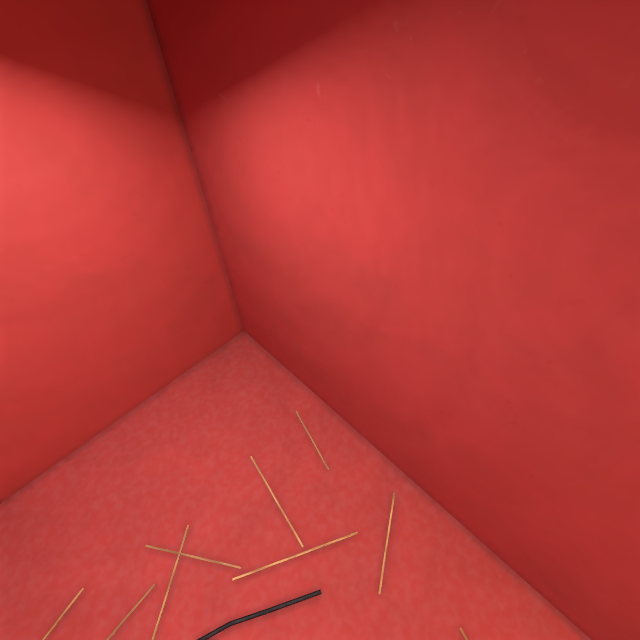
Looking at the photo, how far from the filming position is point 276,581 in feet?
5.963

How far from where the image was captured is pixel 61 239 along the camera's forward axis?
1.558 meters

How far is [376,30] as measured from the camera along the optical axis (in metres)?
0.789

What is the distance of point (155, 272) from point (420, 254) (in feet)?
5.096

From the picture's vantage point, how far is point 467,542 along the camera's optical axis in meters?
1.914

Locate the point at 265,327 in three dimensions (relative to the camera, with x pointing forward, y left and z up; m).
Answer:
(2.462, 0.384, -0.053)

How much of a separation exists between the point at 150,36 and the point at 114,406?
205.5 cm

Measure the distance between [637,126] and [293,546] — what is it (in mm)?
2163

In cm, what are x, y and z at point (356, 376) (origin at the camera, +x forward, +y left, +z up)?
(186.4, -19.5, -30.2)

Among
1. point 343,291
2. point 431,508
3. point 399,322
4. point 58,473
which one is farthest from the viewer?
point 58,473

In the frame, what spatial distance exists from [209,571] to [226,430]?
77.1cm

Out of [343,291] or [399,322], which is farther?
[343,291]

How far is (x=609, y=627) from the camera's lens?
58.47 inches

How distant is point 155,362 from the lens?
2367 millimetres

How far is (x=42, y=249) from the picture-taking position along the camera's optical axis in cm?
152.5

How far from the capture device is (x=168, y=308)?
2199 mm

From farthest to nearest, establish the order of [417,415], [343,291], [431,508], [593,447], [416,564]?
1. [431,508]
2. [416,564]
3. [417,415]
4. [343,291]
5. [593,447]

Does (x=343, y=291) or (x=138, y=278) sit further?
(x=138, y=278)

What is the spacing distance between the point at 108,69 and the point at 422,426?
6.561ft

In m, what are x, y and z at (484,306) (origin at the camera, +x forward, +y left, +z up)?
(1.007, -0.474, 0.039)

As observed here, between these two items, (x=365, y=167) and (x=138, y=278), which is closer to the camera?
(x=365, y=167)

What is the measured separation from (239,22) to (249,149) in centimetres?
40.3

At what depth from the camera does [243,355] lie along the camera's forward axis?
8.960 feet
